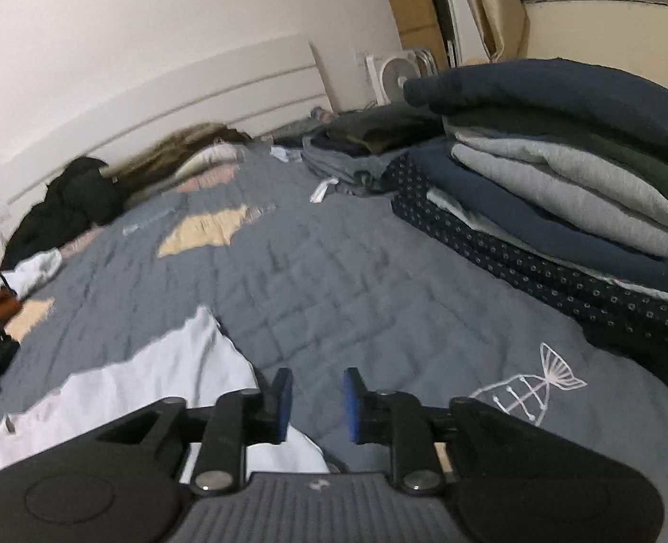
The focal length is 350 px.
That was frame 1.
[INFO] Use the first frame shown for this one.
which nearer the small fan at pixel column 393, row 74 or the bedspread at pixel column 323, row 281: The bedspread.
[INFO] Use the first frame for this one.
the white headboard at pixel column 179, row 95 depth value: 1404 millimetres.
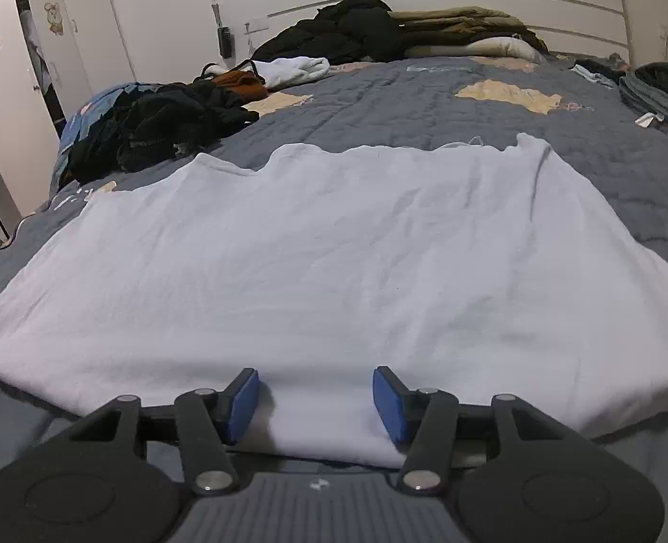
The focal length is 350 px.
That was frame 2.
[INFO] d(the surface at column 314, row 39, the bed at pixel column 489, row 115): 995 millimetres.
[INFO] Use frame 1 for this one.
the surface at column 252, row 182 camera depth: 955 millimetres.
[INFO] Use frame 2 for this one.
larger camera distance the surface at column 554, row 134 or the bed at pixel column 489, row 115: The bed at pixel column 489, row 115.
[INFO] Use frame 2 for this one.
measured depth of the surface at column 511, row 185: 236 millimetres.
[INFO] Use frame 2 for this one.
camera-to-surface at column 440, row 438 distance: 72 millimetres.
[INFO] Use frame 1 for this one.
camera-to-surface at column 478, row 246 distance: 358 millimetres.
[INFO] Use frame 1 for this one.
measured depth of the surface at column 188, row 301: 478 millimetres.
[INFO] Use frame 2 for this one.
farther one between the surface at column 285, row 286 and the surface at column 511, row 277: The surface at column 285, row 286.
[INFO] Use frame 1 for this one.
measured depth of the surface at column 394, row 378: 275 millimetres.
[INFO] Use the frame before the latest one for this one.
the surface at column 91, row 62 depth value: 1176 millimetres.
